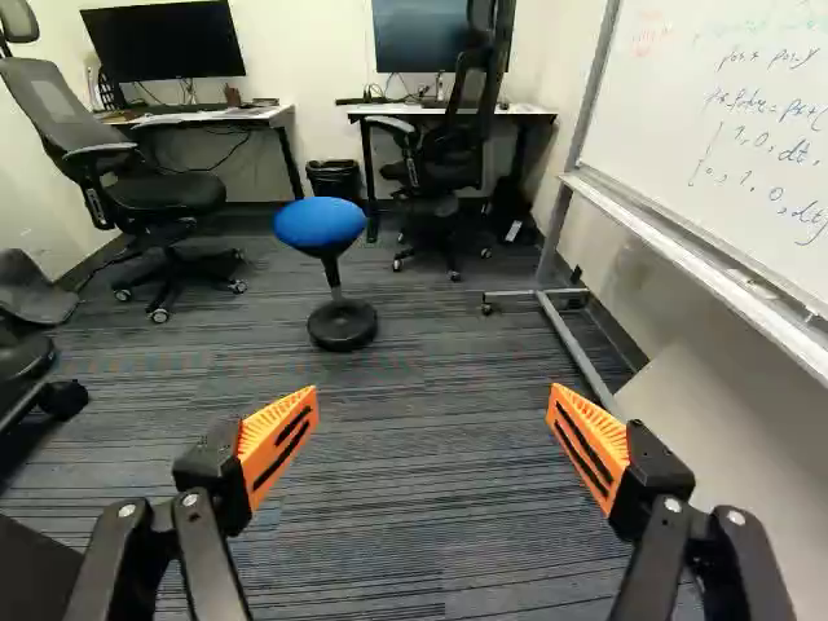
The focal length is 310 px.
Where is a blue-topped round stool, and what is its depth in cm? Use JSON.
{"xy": [318, 223], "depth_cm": 104.4}
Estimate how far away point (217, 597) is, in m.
0.077
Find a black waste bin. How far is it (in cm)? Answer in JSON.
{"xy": [335, 180], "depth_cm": 222.9}
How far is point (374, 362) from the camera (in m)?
1.341
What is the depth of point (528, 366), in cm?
133.1
